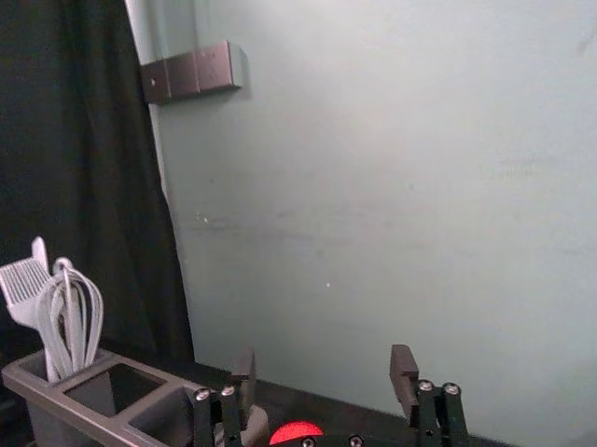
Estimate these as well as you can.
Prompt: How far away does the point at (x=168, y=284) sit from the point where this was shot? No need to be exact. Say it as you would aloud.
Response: ninety-five centimetres

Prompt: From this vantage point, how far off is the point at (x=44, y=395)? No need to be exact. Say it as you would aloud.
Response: twenty-six centimetres

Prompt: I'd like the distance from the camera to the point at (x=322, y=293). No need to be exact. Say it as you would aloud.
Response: seventy-nine centimetres

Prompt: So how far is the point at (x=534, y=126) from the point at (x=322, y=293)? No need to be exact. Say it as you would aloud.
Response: forty-nine centimetres

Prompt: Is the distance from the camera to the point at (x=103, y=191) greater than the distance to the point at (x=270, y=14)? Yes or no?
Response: yes

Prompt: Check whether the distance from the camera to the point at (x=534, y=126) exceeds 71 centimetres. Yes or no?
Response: no

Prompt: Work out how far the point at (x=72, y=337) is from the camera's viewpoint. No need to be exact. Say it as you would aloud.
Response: twenty-nine centimetres

